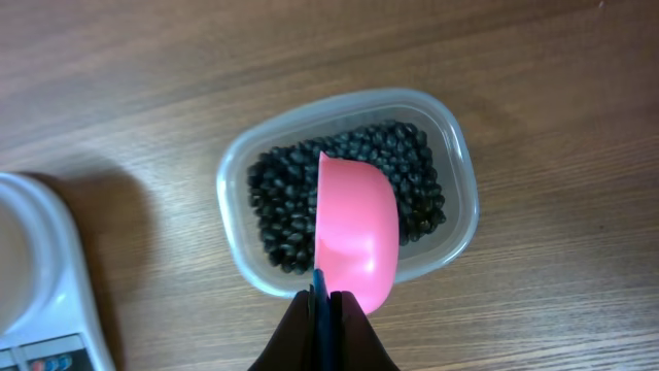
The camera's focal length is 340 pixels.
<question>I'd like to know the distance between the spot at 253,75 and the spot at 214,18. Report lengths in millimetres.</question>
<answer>Roughly 63 mm.</answer>
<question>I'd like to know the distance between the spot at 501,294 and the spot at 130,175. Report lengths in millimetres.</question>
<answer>Roughly 338 mm.</answer>
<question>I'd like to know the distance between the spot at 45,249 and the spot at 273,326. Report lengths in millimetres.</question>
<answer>Roughly 203 mm.</answer>
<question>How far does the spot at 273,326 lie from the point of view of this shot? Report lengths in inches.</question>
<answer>That's 11.5 in.</answer>
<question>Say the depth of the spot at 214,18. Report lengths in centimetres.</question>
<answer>Roughly 29.2 cm.</answer>
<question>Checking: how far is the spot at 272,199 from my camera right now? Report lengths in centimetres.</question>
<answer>It's roughly 24.3 cm from the lens.</answer>
